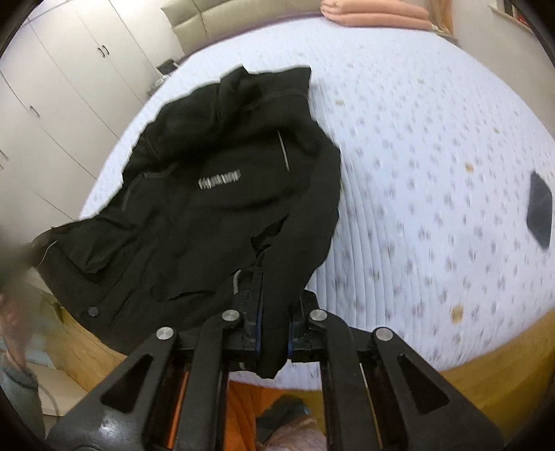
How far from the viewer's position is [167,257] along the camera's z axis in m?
0.307

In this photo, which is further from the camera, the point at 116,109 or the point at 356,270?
the point at 116,109

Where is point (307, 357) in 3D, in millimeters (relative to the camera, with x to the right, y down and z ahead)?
(12, 51, 70)

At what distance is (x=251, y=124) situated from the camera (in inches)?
13.62

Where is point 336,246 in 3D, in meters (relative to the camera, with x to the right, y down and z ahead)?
(0.075, 0.027, 0.255)

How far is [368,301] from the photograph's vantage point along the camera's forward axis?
0.214 meters

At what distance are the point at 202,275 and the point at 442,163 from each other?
0.402 meters

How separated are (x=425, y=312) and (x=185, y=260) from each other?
0.332 metres

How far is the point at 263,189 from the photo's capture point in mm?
301

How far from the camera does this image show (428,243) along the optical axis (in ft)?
0.709

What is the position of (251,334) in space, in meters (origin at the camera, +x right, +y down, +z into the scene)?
(-0.009, 0.042, 0.074)

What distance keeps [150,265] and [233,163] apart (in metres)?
0.223

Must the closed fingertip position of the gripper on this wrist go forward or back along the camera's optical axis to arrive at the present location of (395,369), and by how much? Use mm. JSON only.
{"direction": "back", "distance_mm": 81}

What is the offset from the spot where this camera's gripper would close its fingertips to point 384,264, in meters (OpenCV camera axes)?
(0.127, 0.010, 0.097)

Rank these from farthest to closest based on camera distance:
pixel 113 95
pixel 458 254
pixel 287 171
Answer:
pixel 113 95, pixel 287 171, pixel 458 254

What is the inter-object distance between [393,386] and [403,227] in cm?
23.7

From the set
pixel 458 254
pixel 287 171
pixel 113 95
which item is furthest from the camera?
pixel 113 95

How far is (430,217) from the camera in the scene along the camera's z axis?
228 mm

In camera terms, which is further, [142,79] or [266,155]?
[142,79]

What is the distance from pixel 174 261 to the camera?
30.3 centimetres

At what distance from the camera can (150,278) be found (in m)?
0.294

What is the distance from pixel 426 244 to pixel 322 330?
0.223 meters

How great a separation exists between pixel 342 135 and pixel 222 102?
22.5 centimetres

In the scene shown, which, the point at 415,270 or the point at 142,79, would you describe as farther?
the point at 142,79

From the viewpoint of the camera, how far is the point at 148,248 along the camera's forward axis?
327mm

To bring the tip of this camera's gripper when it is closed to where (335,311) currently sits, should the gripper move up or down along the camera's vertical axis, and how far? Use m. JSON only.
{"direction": "down", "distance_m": 0.062}

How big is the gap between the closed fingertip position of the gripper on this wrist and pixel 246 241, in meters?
0.159
